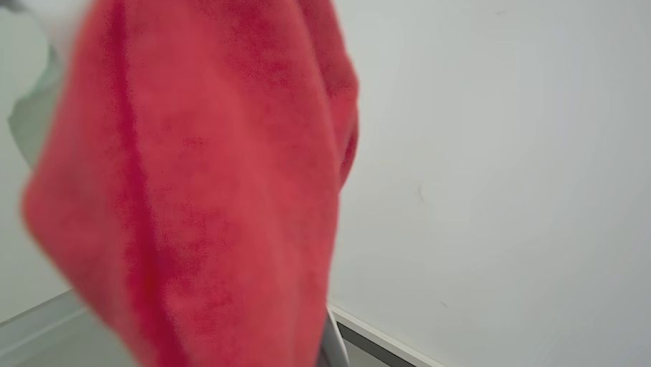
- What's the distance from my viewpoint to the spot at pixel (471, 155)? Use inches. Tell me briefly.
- Close to 19.1 in.
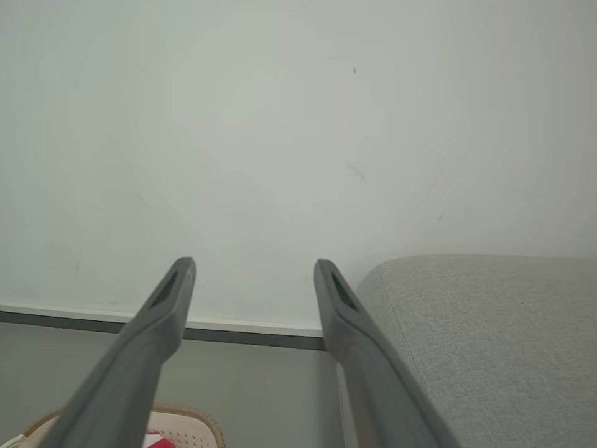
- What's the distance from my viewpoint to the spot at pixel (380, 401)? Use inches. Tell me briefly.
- Close to 2.4 in.
